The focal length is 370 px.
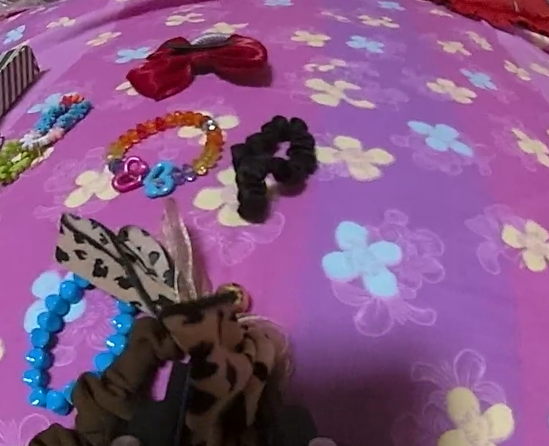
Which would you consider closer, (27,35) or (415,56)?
(415,56)

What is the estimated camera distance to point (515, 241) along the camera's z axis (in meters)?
0.171

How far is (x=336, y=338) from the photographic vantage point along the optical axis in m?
0.137

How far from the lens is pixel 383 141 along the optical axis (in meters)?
0.216

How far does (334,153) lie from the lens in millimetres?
207

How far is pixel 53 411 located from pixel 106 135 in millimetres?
180

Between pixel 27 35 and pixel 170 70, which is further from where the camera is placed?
pixel 27 35

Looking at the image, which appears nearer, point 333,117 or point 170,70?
point 333,117

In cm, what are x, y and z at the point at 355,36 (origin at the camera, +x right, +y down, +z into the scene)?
(8.6, -18.8, 32.8)

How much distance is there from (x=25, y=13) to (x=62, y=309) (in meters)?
0.815

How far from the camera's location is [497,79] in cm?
29.8

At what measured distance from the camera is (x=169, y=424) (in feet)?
0.256

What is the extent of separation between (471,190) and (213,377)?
176 mm

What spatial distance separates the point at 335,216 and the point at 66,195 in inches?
5.94

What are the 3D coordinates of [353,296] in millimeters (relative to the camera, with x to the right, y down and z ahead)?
(34, 30, 149)

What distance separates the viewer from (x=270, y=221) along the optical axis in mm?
174

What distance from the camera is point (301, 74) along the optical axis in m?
0.269

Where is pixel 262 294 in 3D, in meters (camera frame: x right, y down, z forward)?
(-0.005, 0.029, 0.149)

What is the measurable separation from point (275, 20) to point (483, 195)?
283 millimetres

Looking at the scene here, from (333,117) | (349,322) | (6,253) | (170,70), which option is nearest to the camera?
(349,322)

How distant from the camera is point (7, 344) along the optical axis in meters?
0.130

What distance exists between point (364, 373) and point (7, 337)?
16.0 centimetres

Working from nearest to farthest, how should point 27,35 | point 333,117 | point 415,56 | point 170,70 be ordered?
1. point 333,117
2. point 170,70
3. point 415,56
4. point 27,35
